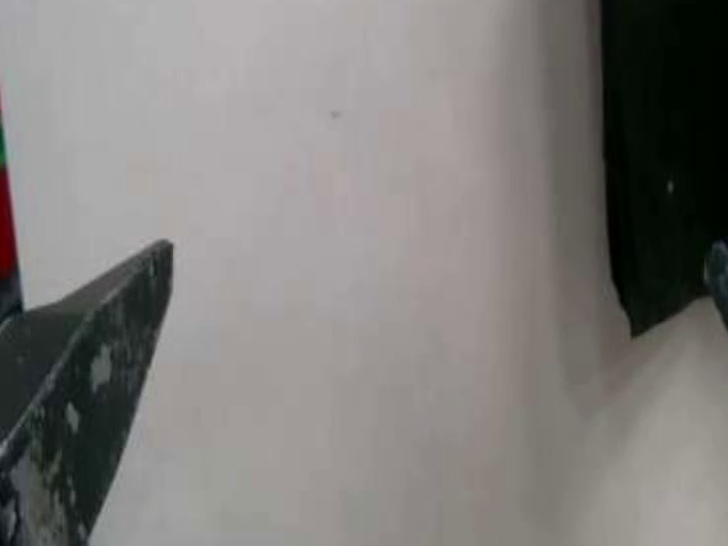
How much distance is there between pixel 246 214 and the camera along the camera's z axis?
0.503 metres

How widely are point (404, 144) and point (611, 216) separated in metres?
0.152

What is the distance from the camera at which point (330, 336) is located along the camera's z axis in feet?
1.656

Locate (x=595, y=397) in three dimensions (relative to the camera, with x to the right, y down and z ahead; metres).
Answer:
(0.171, 0.069, 0.478)

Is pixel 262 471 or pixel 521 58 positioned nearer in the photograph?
pixel 521 58

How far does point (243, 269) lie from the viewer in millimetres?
510

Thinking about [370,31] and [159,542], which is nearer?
[370,31]

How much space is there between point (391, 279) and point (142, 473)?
246mm

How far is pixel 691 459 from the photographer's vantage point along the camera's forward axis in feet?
1.548

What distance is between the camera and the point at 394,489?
20.20 inches

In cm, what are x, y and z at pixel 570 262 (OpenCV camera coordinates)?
(15.0, -0.6, 46.7)

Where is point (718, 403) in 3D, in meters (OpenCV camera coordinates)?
(0.257, 0.071, 0.463)

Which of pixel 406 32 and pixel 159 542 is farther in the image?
pixel 159 542

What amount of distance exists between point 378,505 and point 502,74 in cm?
26.7

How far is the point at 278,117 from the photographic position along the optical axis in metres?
0.490

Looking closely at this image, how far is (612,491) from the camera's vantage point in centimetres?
48.5

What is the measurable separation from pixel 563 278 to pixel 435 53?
0.154m

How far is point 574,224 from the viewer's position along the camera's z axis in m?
0.463

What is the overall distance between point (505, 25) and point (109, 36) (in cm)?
30.5

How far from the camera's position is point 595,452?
48.3cm

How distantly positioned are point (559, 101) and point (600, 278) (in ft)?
0.330
